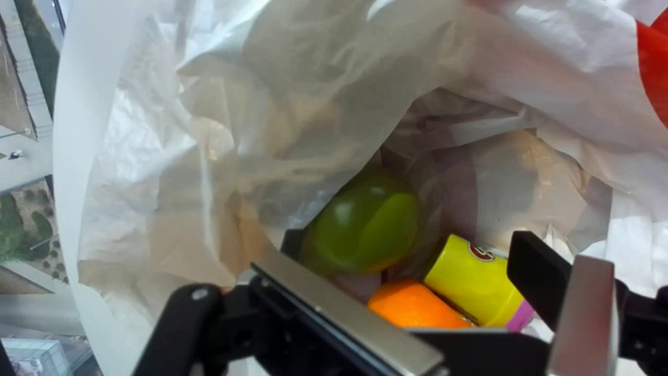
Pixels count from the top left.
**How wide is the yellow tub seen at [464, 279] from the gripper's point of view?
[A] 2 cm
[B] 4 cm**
B

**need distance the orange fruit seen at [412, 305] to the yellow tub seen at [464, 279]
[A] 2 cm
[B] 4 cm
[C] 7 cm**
B

